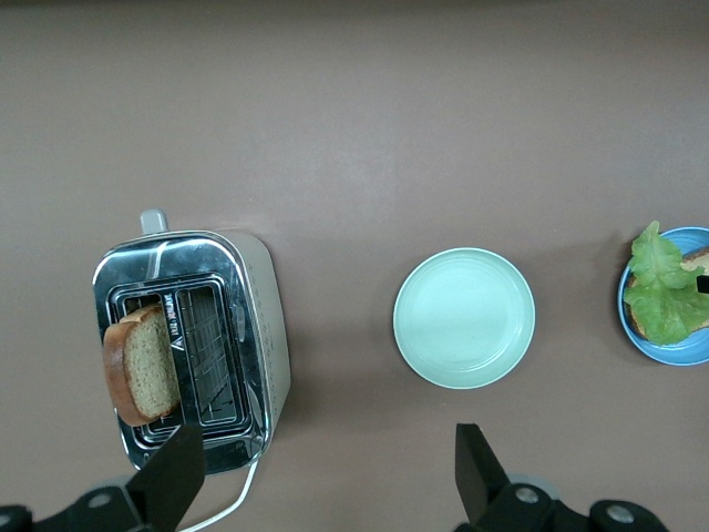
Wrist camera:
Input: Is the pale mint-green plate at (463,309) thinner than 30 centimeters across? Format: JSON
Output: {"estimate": true}
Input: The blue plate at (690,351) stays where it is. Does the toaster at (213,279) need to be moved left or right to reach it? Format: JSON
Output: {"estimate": "right"}
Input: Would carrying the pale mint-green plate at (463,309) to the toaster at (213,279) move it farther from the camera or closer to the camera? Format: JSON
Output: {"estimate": "closer"}
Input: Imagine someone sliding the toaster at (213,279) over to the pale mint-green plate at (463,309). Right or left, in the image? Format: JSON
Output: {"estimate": "right"}
